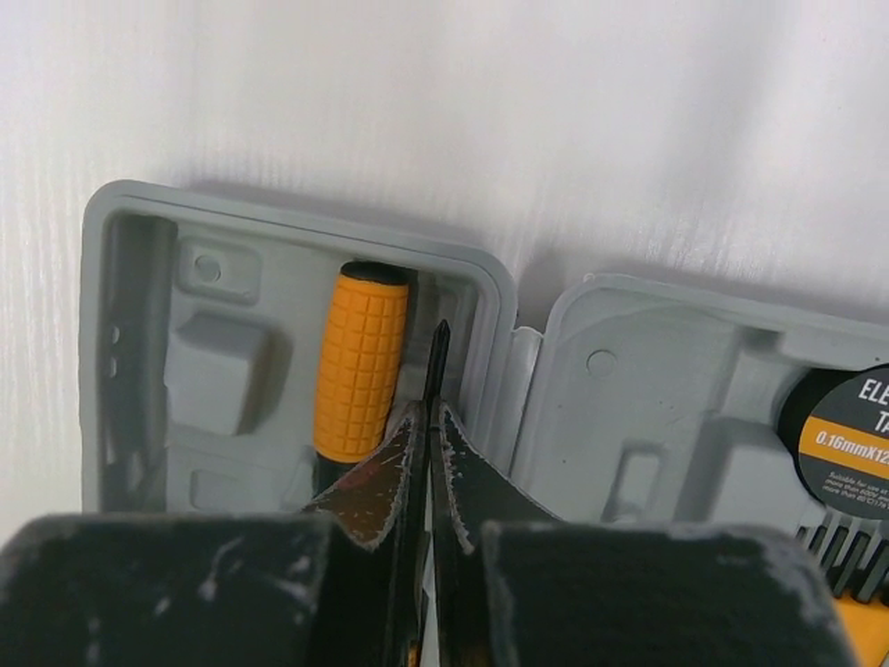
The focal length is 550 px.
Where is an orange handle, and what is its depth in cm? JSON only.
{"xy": [361, 364], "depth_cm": 15.5}
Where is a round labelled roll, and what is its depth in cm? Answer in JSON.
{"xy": [848, 424], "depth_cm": 14.9}
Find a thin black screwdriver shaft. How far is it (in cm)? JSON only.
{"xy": [439, 355], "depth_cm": 15.8}
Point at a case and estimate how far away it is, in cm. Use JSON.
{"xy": [153, 348], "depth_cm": 18.0}
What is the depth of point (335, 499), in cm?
8.3
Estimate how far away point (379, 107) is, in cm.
15.8
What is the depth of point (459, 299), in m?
0.16
